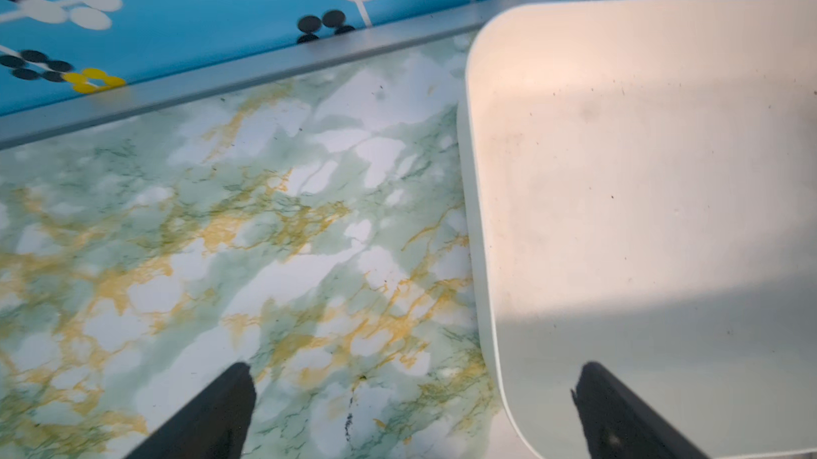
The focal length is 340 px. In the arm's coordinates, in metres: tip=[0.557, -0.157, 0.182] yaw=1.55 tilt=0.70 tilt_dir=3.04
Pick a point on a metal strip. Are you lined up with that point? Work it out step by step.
Metal strip: at (224, 70)
Where the gripper would land if lowered straight down: (394, 314)
Gap right in the picture ≈ -0.144 m
Gap up in the picture ≈ 0.184 m
Picture right, in the arm's axes = (cos(yaw), sin(yaw)) = (cos(1.55), sin(1.55)) = (0.021, 1.000)
Picture up, in the arm's axes = (-sin(yaw), cos(yaw)) = (-1.000, 0.021)
Move = gap right · picture right + gap up · picture up = -0.144 · (0.021, 1.000) + 0.184 · (-1.000, 0.021) = (-0.187, -0.140) m
Goal = tip + move = (0.557, -0.157) + (-0.187, -0.140) = (0.370, -0.297) m
Distance to move = √((-0.187)² + (-0.140)²) = 0.234 m
Lined up (within 0.02 m)? 0.234 ≥ 0.02, so no
